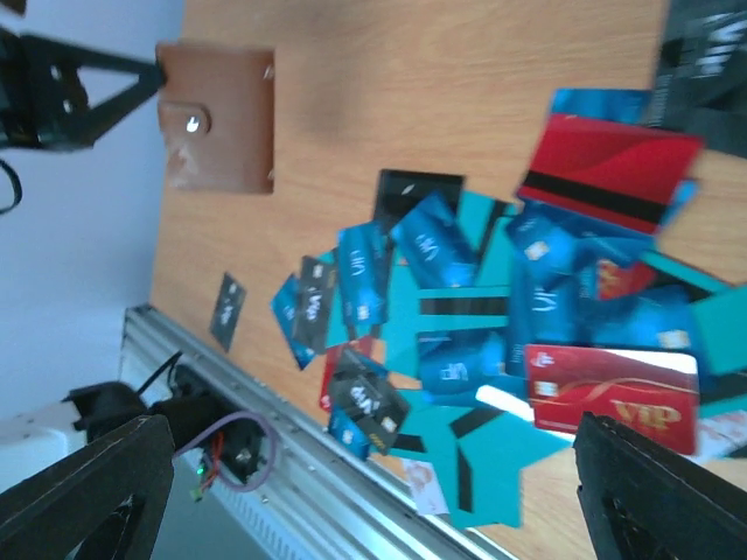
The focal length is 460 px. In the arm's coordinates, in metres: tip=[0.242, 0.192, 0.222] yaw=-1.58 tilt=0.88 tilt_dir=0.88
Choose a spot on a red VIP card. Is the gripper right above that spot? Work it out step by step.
Red VIP card: at (647, 390)
Spot straight below the gripper: (637, 355)
Gap right in the image ≈ 0.003 m
Gap up in the image ≈ -0.018 m
Image right, in the arm's axes = (cos(yaw), sin(yaw)) = (cos(-1.58), sin(-1.58)) = (-0.009, -1.000)
Image up, in the arm's axes = (-sin(yaw), cos(yaw)) = (1.000, -0.009)
Move = gap right × image right + gap up × image up = 0.003 × (-0.009, -1.000) + (-0.018) × (1.000, -0.009) = (-0.018, -0.003) m
New position = tip + move = (0.242, 0.192) + (-0.018, -0.003) = (0.224, 0.189) m
Distance to move = √((-0.018)² + (-0.003)²) = 0.018 m
Lined up (within 0.02 m)? 0.018 < 0.02, so yes
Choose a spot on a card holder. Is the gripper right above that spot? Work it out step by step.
Card holder: at (216, 98)
Spot straight below the gripper: (637, 355)
Gap right in the image ≈ -0.233 m
Gap up in the image ≈ 0.173 m
Image right, in the arm's axes = (cos(yaw), sin(yaw)) = (cos(-1.58), sin(-1.58)) = (-0.009, -1.000)
Image up, in the arm's axes = (-sin(yaw), cos(yaw)) = (1.000, -0.009)
Move = gap right × image right + gap up × image up = -0.233 × (-0.009, -1.000) + 0.173 × (1.000, -0.009) = (0.175, 0.231) m
New position = tip + move = (0.242, 0.192) + (0.175, 0.231) = (0.417, 0.423) m
Distance to move = √(0.175² + 0.231²) = 0.290 m
Lined up (within 0.02 m)? 0.290 ≥ 0.02, so no
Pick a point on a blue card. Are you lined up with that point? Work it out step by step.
Blue card: at (284, 302)
Spot straight below the gripper: (637, 355)
Gap right in the image ≈ -0.323 m
Gap up in the image ≈ 0.027 m
Image right, in the arm's axes = (cos(yaw), sin(yaw)) = (cos(-1.58), sin(-1.58)) = (-0.009, -1.000)
Image up, in the arm's axes = (-sin(yaw), cos(yaw)) = (1.000, -0.009)
Move = gap right × image right + gap up × image up = -0.323 × (-0.009, -1.000) + 0.027 × (1.000, -0.009) = (0.030, 0.323) m
New position = tip + move = (0.242, 0.192) + (0.030, 0.323) = (0.272, 0.515) m
Distance to move = √(0.030² + 0.323²) = 0.324 m
Lined up (within 0.02 m)? 0.324 ≥ 0.02, so no
